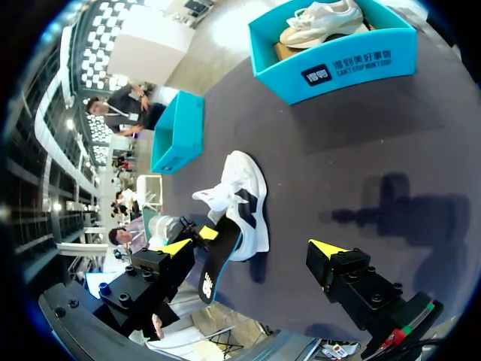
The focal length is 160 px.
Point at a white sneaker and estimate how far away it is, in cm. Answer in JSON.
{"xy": [237, 197], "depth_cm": 36.7}
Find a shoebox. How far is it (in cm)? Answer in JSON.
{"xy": [179, 127], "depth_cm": 55.4}
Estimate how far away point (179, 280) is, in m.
0.078
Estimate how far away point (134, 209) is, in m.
3.814
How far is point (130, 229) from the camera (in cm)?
149.3
